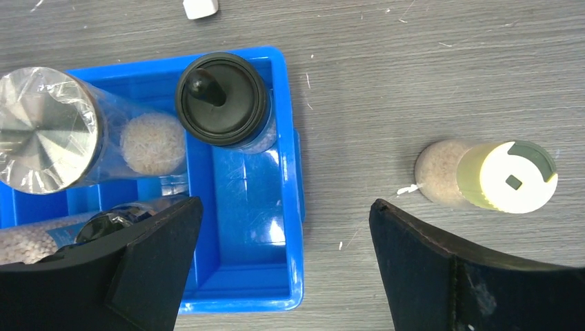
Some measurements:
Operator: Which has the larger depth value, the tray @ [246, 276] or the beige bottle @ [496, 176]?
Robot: The tray is more distant.
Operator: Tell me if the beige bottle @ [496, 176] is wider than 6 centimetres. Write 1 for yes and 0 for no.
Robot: 0
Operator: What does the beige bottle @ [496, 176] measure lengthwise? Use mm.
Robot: I'd put the beige bottle @ [496, 176] at 109 millimetres.
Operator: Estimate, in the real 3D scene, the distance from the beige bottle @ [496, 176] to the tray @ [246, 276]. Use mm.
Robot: My estimate is 212 millimetres.
